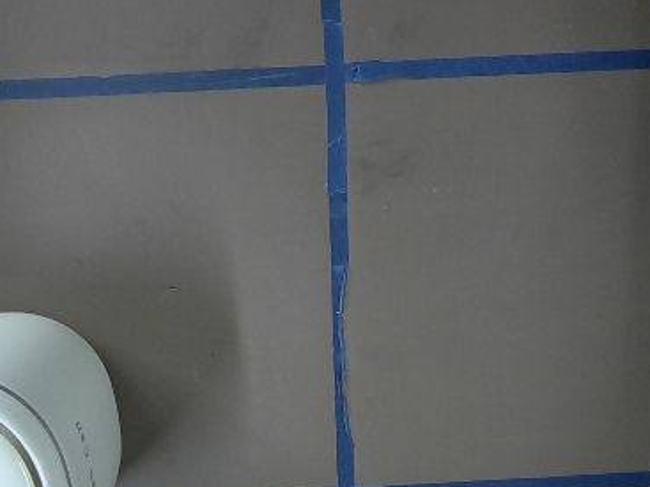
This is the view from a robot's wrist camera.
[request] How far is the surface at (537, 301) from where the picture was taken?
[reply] 45.5 centimetres
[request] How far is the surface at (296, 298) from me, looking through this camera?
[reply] 44.9 centimetres
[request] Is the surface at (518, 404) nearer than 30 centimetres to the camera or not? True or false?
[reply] false
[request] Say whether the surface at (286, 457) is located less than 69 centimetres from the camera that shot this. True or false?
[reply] true
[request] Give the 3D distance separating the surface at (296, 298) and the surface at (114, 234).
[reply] 10.4 centimetres
